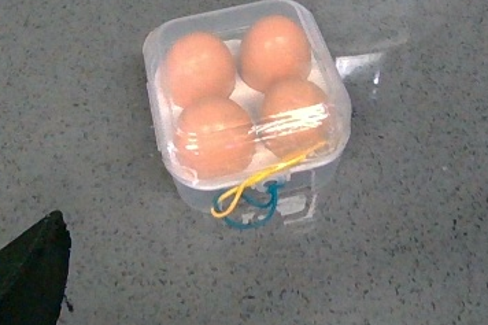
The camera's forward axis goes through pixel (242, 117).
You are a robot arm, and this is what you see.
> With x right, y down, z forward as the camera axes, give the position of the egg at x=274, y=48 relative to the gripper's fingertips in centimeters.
(0.9, -5.9, 19.5)
